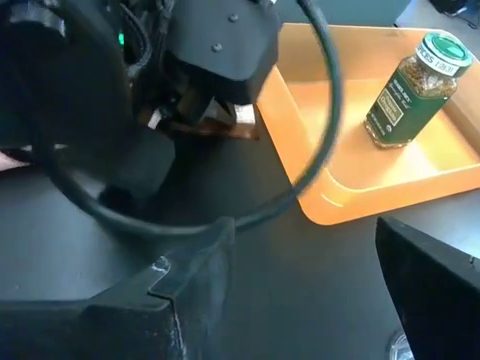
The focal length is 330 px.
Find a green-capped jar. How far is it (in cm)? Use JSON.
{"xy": [420, 86], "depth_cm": 27.6}
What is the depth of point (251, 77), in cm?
18.0
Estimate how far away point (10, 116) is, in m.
0.111
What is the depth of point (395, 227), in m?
0.095
